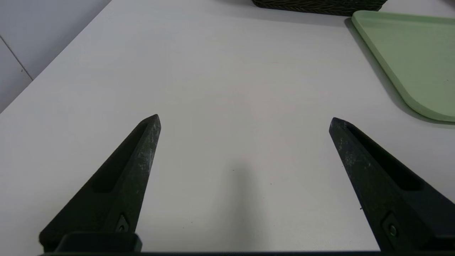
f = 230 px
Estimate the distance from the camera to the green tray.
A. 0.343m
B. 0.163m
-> A
